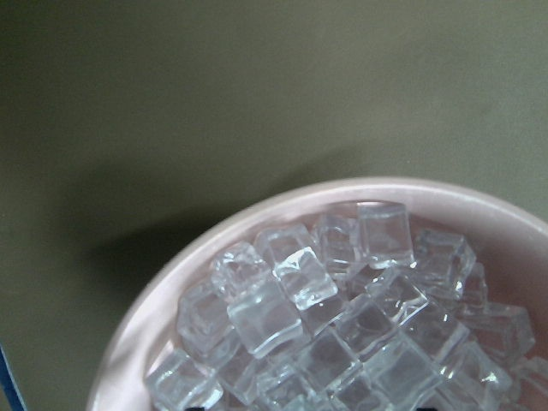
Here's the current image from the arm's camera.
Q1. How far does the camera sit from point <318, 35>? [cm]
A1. 22 cm

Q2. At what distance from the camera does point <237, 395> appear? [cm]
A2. 18 cm

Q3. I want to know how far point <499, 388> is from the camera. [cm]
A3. 17 cm

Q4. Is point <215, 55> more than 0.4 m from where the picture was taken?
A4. nope

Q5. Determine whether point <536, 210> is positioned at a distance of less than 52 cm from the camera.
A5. yep

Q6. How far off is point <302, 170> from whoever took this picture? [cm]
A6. 22 cm

